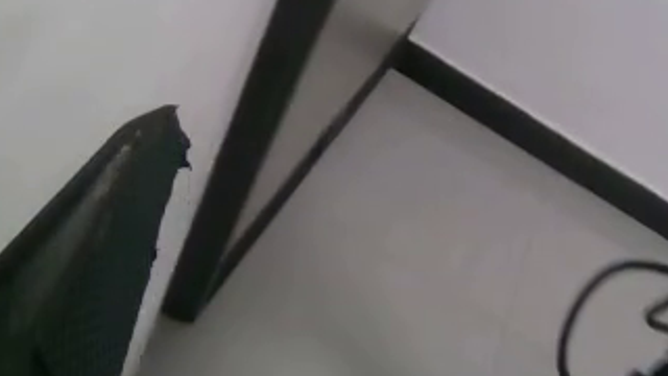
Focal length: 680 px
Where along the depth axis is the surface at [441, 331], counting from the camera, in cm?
90.1 cm.
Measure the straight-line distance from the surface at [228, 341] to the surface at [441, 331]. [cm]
28.9 cm.
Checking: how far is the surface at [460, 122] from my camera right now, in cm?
119.1 cm.
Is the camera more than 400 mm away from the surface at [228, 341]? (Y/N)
Y.
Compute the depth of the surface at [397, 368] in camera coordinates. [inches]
33.0 in.
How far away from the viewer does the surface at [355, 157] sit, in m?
1.020 m.
